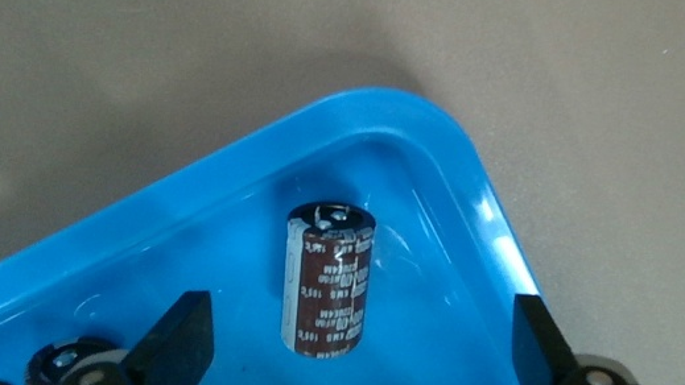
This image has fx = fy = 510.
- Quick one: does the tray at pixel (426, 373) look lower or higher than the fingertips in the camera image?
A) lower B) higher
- A
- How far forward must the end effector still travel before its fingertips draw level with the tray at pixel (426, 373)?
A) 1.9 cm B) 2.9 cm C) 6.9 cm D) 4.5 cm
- D
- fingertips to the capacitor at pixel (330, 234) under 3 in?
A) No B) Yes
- B
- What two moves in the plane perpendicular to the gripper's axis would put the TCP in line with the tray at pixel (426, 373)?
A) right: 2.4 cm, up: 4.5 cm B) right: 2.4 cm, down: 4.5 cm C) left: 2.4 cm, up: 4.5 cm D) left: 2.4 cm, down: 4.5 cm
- B
